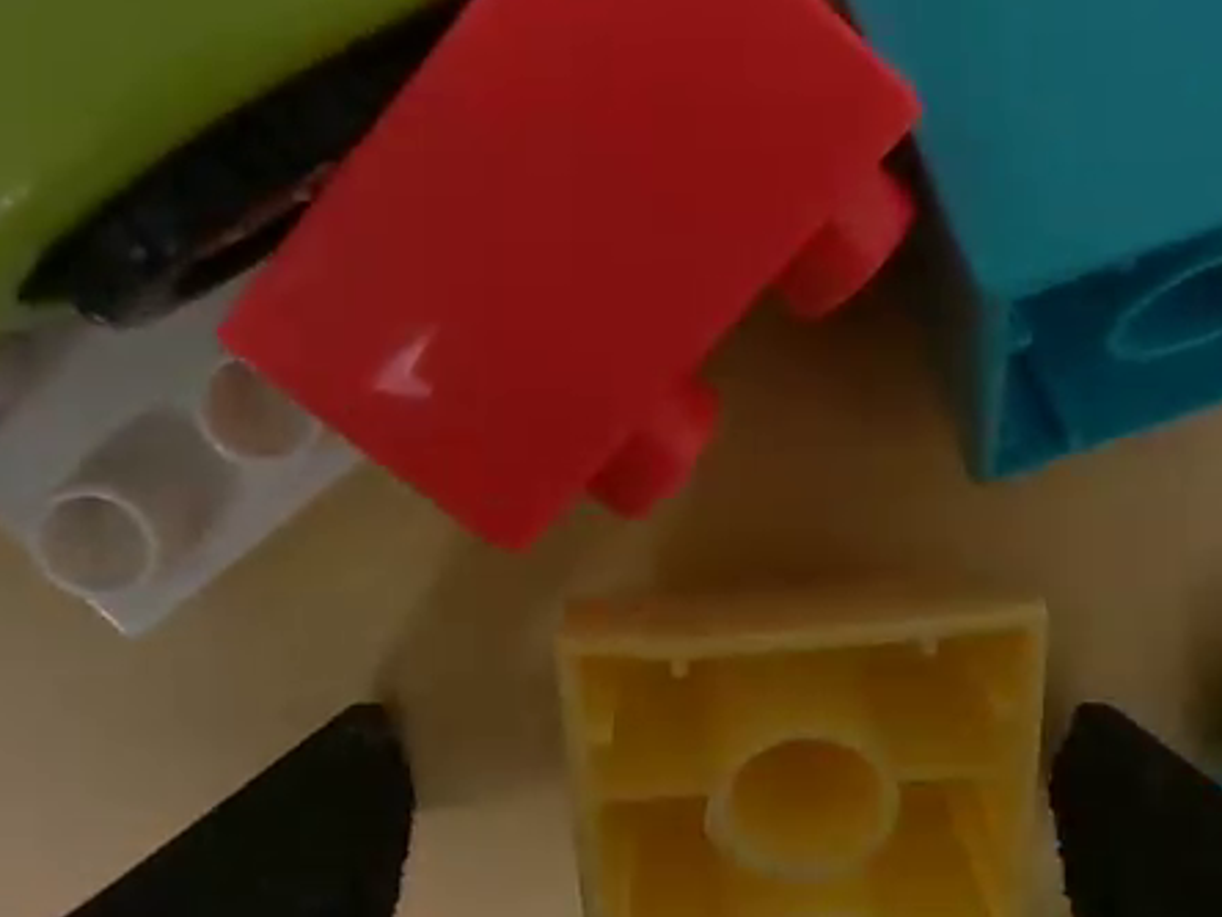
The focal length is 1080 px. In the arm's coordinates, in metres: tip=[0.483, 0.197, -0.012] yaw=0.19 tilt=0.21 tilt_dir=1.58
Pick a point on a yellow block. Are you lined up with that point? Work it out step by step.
Yellow block: at (807, 805)
Spot straight below the gripper: (725, 766)
Gap right in the image ~ 0.005 m
Gap up in the image ~ 0.006 m, ignoring height (the point only appears below the landing spot because of the viewpoint)
Image right, in the arm's axes = (cos(yaw), sin(yaw)) = (cos(0.19), sin(0.19)) = (0.982, 0.189)
Image up, in the arm's axes = (-sin(yaw), cos(yaw)) = (-0.189, 0.982)
Move = gap right * image right + gap up * image up = 0.005 * (0.982, 0.189) + 0.006 * (-0.189, 0.982) = (0.004, 0.007) m
New position = tip + move = (0.483, 0.197) + (0.004, 0.007) = (0.487, 0.204) m
Length of the move = sqrt(0.004**2 + 0.007**2) = 0.008 m
Lined up (within 0.02 m)? 0.008 < 0.02, so yes
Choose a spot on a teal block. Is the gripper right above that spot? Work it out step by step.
Teal block: at (1179, 37)
Spot straight below the gripper: (725, 766)
Gap right in the image ~ 0.025 m
Gap up in the image ~ 0.059 m
Image right, in the arm's axes = (cos(yaw), sin(yaw)) = (cos(0.19), sin(0.19)) = (0.982, 0.189)
Image up, in the arm's axes = (-sin(yaw), cos(yaw)) = (-0.189, 0.982)
Move = gap right * image right + gap up * image up = 0.025 * (0.982, 0.189) + 0.059 * (-0.189, 0.982) = (0.013, 0.063) m
New position = tip + move = (0.483, 0.197) + (0.013, 0.063) = (0.496, 0.260) m
Length of the move = sqrt(0.013**2 + 0.063**2) = 0.064 m
Lined up (within 0.02 m)? 0.064 >= 0.02, so no
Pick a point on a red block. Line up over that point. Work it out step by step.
Red block: at (590, 188)
Spot straight below the gripper: (725, 766)
Gap right in the image ~ -0.007 m
Gap up in the image ~ 0.052 m
Image right, in the arm's axes = (cos(yaw), sin(yaw)) = (cos(0.19), sin(0.19)) = (0.982, 0.189)
Image up, in the arm's axes = (-sin(yaw), cos(yaw)) = (-0.189, 0.982)
Move = gap right * image right + gap up * image up = -0.007 * (0.982, 0.189) + 0.052 * (-0.189, 0.982) = (-0.017, 0.050) m
New position = tip + move = (0.483, 0.197) + (-0.017, 0.050) = (0.466, 0.247) m
Length of the move = sqrt((-0.017)**2 + 0.050**2) = 0.053 m
Lined up before moving (within 0.02 m)? 0.053 >= 0.02, so no
